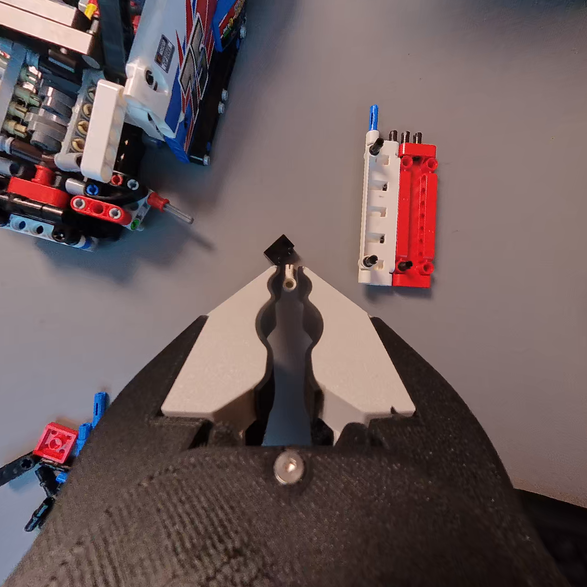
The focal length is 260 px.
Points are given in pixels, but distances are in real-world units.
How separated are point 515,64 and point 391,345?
0.749 feet

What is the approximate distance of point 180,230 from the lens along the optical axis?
149mm

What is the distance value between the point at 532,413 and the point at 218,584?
0.22 m

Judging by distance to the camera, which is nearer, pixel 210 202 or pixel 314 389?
pixel 314 389

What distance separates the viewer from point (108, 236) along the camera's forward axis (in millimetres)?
138

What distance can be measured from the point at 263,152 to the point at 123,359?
0.15 metres

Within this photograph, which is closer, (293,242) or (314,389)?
(314,389)

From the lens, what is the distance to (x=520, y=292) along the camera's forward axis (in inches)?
6.83

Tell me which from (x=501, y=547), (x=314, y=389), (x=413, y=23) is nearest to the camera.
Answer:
(x=501, y=547)

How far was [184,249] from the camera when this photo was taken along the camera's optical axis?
14.9cm

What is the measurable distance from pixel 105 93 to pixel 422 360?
15.4 cm

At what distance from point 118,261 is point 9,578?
0.13 metres

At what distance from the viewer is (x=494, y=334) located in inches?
6.72

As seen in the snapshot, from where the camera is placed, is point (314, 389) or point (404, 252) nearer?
point (314, 389)

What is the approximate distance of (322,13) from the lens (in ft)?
0.53

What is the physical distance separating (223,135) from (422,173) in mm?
126

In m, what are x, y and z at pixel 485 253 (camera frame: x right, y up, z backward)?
(0.127, 0.027, -0.171)

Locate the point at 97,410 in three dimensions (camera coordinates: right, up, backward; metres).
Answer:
(-0.107, -0.064, -0.137)

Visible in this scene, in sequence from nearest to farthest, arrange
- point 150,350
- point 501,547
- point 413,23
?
point 501,547 → point 150,350 → point 413,23

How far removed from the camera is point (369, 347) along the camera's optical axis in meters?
0.08

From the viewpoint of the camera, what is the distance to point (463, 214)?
170 mm

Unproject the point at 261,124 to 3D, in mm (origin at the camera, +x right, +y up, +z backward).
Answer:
(-20, 103, -155)

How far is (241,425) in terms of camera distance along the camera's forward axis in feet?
0.23
